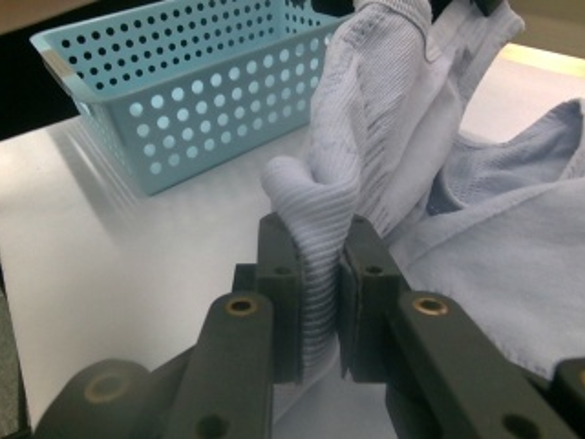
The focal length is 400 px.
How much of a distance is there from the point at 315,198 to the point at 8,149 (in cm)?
40.1

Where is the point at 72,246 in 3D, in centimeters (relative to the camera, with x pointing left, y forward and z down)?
(15.2, 26.6, 1.8)

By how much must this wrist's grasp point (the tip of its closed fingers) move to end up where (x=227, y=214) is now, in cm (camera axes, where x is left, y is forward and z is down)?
(4.9, 16.3, -1.0)

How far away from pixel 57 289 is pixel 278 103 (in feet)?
0.687

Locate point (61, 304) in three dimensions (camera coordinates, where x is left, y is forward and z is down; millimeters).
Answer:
(138, 231, 51)

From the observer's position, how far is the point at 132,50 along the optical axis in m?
0.414

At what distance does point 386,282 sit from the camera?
0.252 feet

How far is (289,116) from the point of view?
338 mm

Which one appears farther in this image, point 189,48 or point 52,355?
point 189,48

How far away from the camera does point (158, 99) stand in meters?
0.258

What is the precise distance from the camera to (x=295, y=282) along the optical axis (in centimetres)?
7.8

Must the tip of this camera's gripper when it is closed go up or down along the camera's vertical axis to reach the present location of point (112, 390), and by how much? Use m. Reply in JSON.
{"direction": "down", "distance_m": 0.018}

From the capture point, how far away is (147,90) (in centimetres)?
24.8

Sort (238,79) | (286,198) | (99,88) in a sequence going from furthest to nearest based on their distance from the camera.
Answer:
(99,88) → (238,79) → (286,198)

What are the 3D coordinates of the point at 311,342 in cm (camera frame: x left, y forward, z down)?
(-0.4, 9.1, 2.8)

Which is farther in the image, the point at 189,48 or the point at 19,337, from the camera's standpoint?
the point at 189,48

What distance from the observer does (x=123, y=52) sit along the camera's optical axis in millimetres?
410

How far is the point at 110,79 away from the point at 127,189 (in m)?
0.182

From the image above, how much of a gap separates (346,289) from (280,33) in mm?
495

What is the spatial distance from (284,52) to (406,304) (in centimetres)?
26.9

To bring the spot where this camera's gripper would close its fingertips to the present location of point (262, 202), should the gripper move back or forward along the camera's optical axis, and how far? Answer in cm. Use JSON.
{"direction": "forward", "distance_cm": 17.2}

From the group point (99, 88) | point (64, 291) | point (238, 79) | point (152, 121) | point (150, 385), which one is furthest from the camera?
point (99, 88)

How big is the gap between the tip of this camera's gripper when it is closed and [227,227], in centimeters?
16.1

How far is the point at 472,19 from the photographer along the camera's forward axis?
0.201 meters

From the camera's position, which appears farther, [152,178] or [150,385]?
[152,178]

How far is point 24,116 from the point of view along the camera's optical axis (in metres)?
1.202
